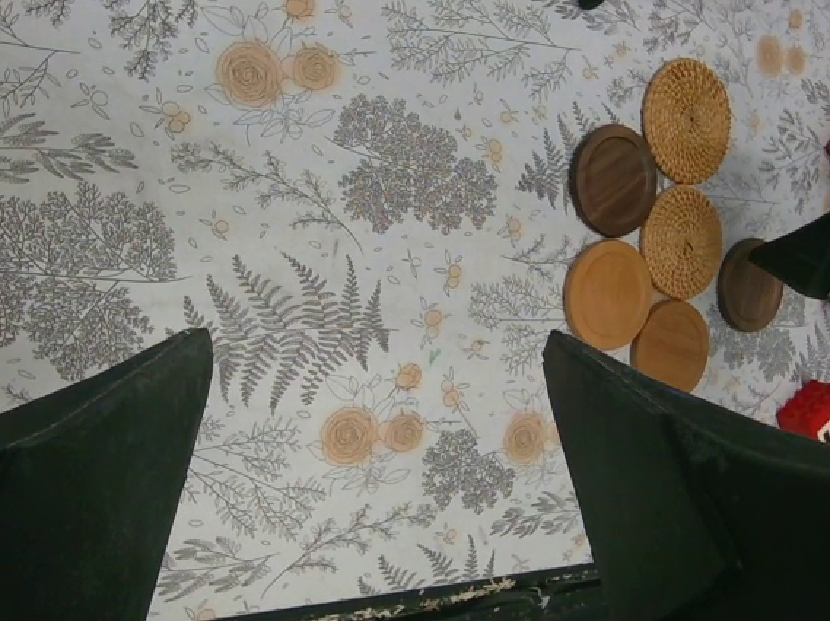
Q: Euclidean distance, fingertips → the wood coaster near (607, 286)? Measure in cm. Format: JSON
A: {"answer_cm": 36.1}
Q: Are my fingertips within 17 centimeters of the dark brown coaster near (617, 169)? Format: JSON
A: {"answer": false}
